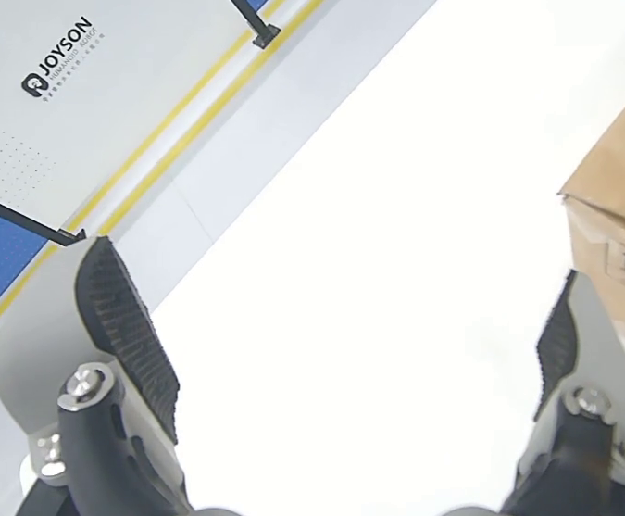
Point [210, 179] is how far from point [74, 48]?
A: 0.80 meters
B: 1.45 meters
A: 0.80 meters
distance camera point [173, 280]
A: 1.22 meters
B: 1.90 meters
B: 1.90 meters
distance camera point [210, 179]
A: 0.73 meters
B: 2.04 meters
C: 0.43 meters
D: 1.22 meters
B: 2.04 meters
